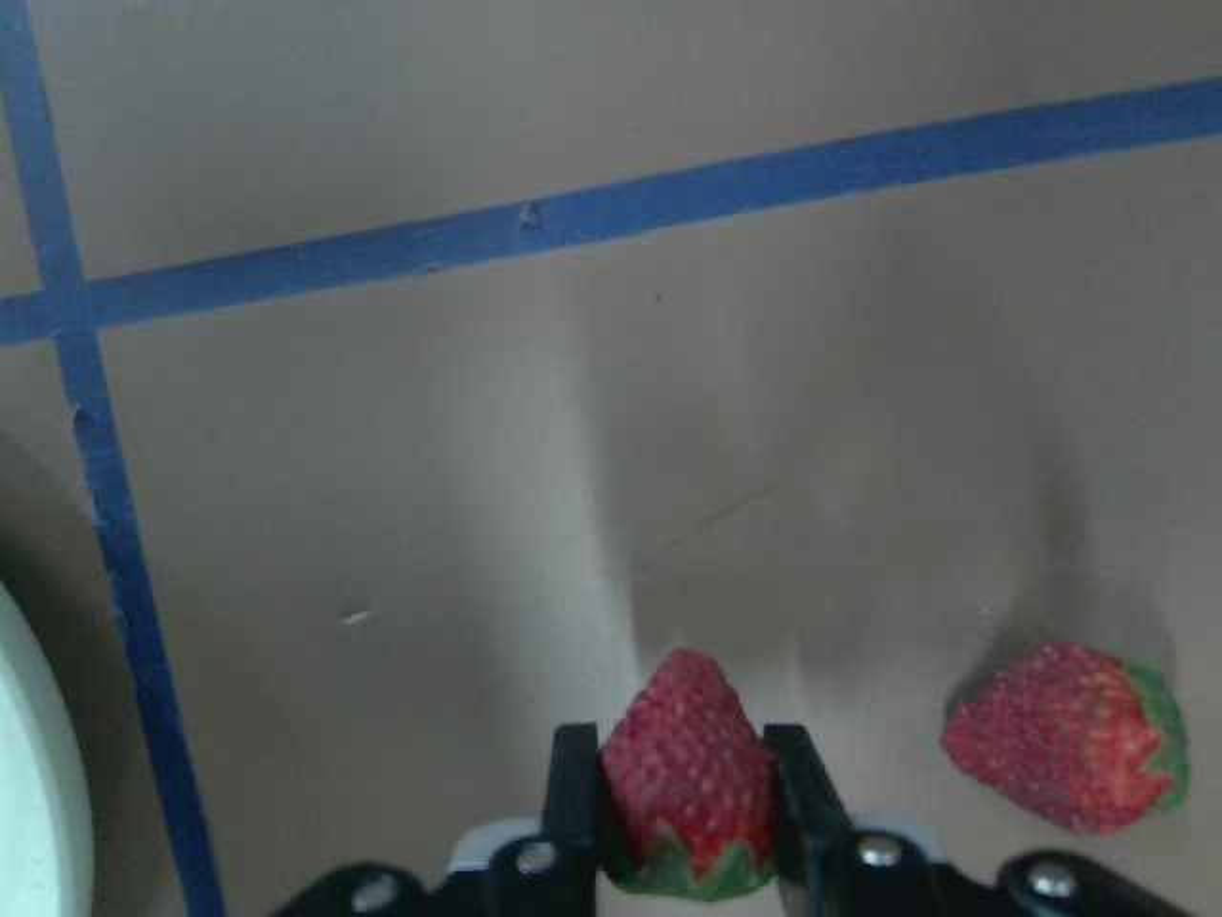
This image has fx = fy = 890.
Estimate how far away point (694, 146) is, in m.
0.17
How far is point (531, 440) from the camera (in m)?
0.18
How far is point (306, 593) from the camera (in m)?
0.19
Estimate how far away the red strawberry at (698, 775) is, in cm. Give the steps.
Real span: about 2.7 cm
Opposite edges: (604, 775), (774, 775)
Span in the image = 774 - 604 = 170 px
Depth = focal length * real span / span in the image = 890 * 2.7 / 170 = 14.1 cm
